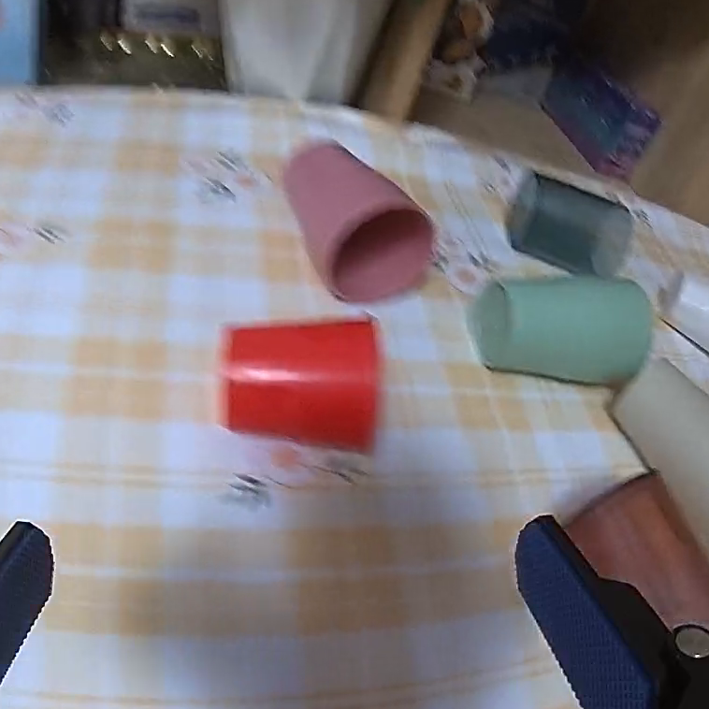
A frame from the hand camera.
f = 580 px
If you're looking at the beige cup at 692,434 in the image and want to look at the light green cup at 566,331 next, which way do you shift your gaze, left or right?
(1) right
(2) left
2
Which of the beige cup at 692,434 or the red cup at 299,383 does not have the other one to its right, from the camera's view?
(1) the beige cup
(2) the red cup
1
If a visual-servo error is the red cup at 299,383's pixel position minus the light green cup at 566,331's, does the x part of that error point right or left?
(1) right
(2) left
2
